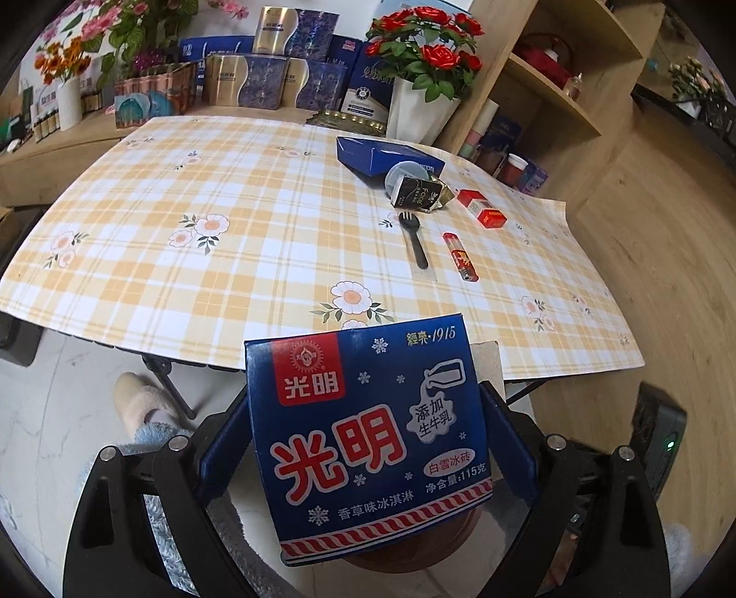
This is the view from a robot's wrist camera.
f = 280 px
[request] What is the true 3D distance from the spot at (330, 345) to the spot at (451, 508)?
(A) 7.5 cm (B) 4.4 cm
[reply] (A)
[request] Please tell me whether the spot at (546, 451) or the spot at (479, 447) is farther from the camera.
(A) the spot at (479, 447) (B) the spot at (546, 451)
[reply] (A)
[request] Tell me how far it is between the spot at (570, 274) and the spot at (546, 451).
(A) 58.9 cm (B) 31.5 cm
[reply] (A)
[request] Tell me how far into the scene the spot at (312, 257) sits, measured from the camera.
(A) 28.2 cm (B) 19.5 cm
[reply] (A)
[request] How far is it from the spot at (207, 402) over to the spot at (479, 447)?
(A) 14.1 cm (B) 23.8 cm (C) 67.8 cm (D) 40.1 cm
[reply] (C)
